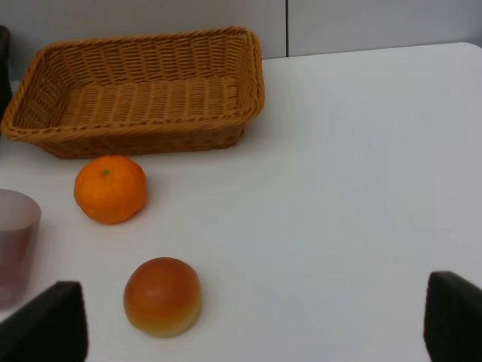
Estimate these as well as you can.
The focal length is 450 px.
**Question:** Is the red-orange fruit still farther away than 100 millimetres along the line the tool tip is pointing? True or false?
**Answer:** True

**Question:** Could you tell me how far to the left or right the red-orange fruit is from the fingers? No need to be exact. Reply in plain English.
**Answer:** Relative to the jaws, the side-to-side position of the red-orange fruit is 64 millimetres to the left.

